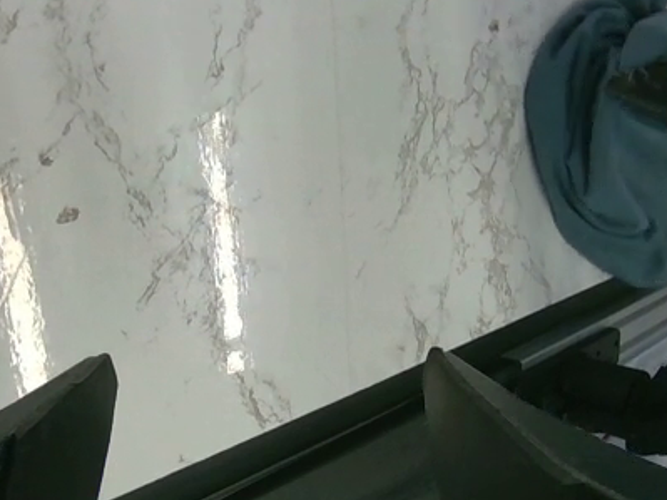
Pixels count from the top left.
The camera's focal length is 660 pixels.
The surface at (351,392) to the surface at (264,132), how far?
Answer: 17.5cm
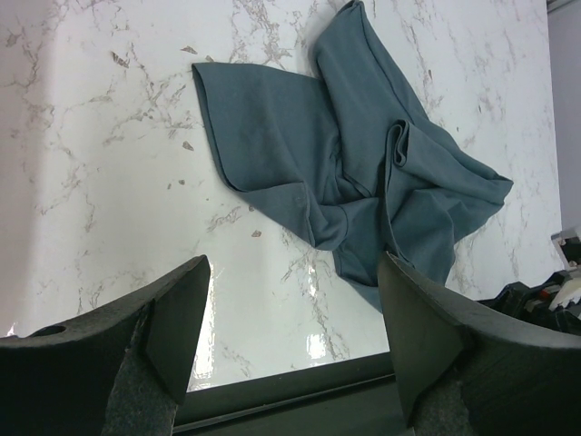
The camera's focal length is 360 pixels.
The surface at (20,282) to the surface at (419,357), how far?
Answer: 27.6cm
